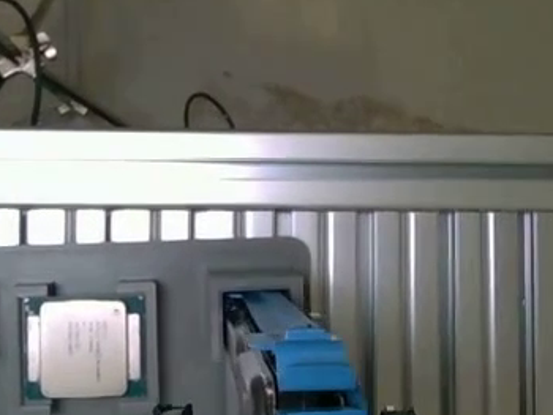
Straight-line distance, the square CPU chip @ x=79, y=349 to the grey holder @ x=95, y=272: 35 mm.
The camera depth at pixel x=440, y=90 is 1206 mm.
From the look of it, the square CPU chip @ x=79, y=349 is 267 mm from the camera.
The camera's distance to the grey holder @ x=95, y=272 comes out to 281 mm.
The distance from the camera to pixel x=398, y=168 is 308 mm.
